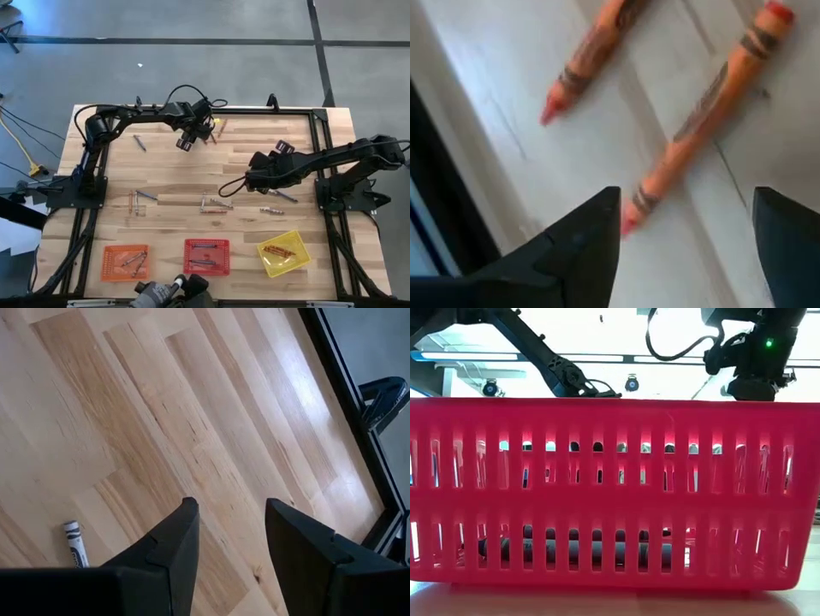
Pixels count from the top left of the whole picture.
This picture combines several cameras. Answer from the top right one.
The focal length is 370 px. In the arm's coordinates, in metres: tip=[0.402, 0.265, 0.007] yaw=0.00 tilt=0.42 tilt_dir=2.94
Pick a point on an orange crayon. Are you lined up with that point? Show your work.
Orange crayon: at (705, 116)
Going straight down, the gripper lands at: (700, 195)
Gap right in the image ≈ 0.002 m
Gap up in the image ≈ 0.027 m
Image right, in the arm's axes = (cos(yaw), sin(yaw)) = (cos(0.00), sin(0.00)) = (1.000, 0.000)
Image up, in the arm's axes = (-sin(yaw), cos(yaw)) = (0.000, 1.000)
Move = gap right × image right + gap up × image up = 0.002 × (1.000, 0.000) + 0.027 × (0.000, 1.000) = (0.002, 0.027) m
New position = tip + move = (0.402, 0.265) + (0.002, 0.027) = (0.404, 0.292) m
Length of the move = √(0.002² + 0.027²) = 0.027 m
Lined up (within 0.02 m)? 0.027 ≥ 0.02, so no
